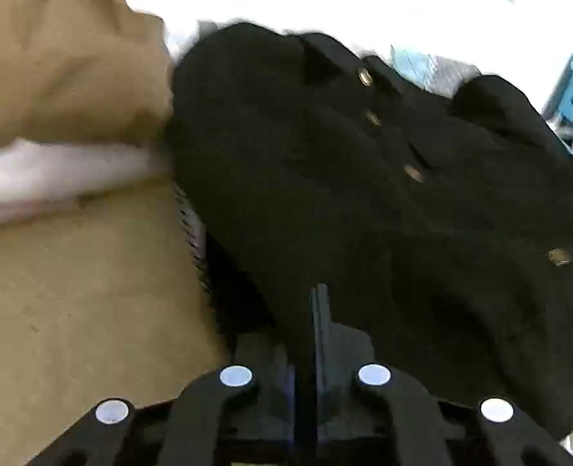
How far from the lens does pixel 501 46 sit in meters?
0.61

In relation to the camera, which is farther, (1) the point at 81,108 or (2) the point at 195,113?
(2) the point at 195,113

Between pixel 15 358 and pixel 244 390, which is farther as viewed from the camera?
pixel 15 358

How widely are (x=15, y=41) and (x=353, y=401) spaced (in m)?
0.27

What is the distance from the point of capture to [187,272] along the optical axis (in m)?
0.24

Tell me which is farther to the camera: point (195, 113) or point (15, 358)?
point (195, 113)

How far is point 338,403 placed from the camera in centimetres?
7.7

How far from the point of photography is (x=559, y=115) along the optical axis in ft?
2.71

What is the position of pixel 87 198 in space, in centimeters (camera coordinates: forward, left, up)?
(25.2, 13.8, 2.2)

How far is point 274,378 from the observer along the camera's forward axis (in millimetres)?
87

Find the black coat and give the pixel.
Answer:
(428, 207)

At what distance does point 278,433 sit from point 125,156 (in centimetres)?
23.0

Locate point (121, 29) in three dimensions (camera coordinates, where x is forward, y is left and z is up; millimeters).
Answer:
(258, 129, 153)

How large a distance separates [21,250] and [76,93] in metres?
0.10

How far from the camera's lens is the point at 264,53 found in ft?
1.12

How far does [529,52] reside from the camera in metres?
0.65

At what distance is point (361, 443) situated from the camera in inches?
2.74

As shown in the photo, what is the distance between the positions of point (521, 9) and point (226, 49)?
0.59 meters
